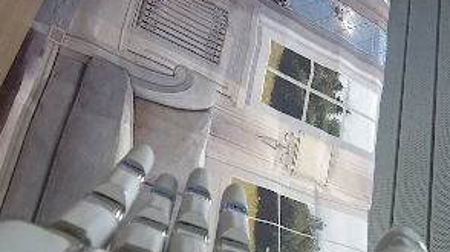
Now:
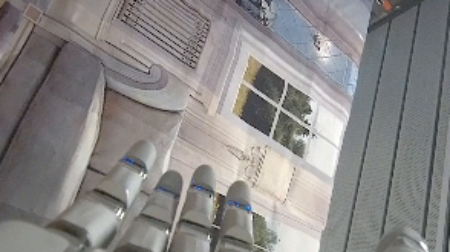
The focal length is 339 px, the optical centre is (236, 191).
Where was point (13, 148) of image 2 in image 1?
[55, 170]
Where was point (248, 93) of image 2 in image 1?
[275, 79]
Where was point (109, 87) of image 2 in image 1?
[137, 96]
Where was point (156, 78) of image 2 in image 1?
[182, 79]
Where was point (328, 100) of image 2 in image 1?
[358, 72]
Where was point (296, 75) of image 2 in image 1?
[321, 52]
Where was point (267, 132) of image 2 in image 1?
[299, 116]
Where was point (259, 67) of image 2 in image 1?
[282, 51]
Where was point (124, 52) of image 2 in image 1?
[148, 58]
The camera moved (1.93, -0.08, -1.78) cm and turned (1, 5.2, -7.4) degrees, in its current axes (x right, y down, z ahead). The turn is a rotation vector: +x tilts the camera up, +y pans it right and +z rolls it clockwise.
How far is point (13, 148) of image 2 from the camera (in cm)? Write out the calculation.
In image 1: (55, 170)
Lens distortion: small
Without the rotation = (55, 170) rotated by (-1, -5.2, 7.4) degrees = (18, 149)
Parallax in x = 18 - 13 = 5 px, too small to triangulate
Estimated depth ~ 55.7 cm
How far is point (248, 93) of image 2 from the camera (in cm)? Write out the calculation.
In image 1: (275, 79)
Lens distortion: small, but non-square pixels can throw off triangulation
Estimated depth ~ 85.6 cm
